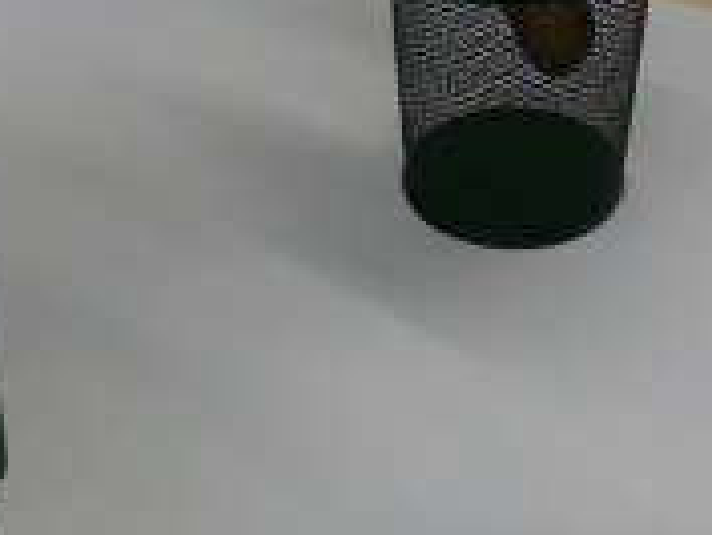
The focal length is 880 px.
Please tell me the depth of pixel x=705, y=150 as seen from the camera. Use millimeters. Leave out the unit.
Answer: 339
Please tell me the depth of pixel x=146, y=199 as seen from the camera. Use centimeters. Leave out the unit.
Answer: 34.4
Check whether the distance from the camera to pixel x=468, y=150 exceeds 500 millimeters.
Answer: No.
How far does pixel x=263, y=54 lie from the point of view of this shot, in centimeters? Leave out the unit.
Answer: 42.3
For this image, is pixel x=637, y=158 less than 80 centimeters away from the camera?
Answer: Yes.
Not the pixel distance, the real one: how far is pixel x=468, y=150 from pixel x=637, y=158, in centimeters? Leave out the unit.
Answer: 9.0
